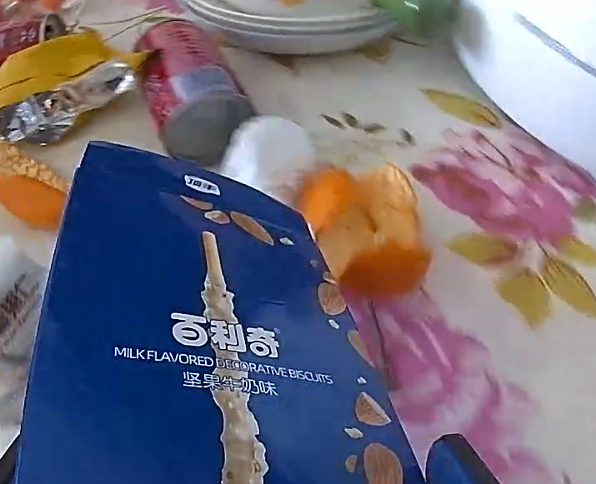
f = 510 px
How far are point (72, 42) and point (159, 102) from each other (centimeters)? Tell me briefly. ~10.7 centimetres
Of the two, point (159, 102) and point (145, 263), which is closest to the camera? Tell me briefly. Looks like point (145, 263).
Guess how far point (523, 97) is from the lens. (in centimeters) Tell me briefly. 26.2 centimetres or so.
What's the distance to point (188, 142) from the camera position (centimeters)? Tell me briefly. It's about 25.2 centimetres away.
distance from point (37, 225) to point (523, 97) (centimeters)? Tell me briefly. Straight line: 27.8 centimetres.
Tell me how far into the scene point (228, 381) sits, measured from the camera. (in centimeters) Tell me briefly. Depth: 10.5 centimetres.
